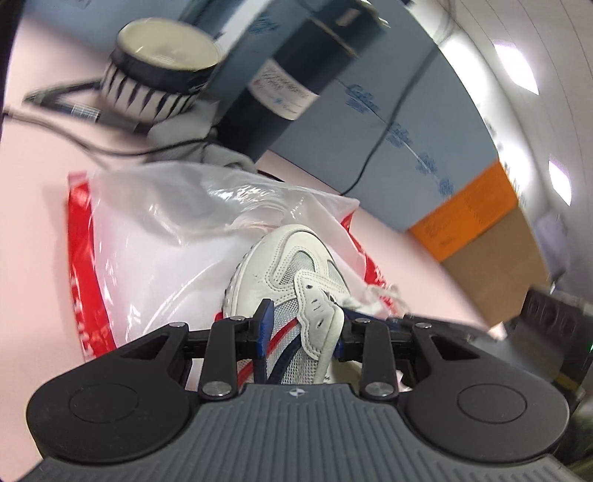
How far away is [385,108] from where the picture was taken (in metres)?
0.346

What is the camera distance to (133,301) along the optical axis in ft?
0.465

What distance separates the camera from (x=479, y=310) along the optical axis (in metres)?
0.759

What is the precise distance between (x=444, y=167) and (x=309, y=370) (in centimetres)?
45.1

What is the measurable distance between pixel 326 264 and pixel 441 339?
0.433 feet

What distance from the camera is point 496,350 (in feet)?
0.511

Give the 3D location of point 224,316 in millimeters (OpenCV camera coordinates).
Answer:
(-50, 50, 178)

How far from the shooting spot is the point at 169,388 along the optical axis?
0.180 feet

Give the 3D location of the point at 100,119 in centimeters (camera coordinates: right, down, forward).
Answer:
(-18.3, -11.4, 19.0)

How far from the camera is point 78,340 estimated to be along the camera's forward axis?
10.8 centimetres

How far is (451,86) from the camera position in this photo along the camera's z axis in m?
0.319

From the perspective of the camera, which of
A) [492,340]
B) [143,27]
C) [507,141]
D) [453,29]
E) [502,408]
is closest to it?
[502,408]

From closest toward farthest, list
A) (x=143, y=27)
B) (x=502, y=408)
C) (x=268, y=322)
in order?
(x=502, y=408) < (x=268, y=322) < (x=143, y=27)

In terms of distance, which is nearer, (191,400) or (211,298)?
(191,400)

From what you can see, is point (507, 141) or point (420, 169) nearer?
point (420, 169)

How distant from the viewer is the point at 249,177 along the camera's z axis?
0.209 meters

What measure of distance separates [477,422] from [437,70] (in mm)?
413

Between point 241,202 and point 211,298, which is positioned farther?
point 241,202

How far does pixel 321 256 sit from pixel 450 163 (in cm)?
37.7

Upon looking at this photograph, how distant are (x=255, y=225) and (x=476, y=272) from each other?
0.712 meters

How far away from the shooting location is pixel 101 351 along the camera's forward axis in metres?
0.109

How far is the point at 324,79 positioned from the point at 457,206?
0.502 metres

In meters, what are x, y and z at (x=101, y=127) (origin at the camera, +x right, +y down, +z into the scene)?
(-0.182, -0.106, 0.193)
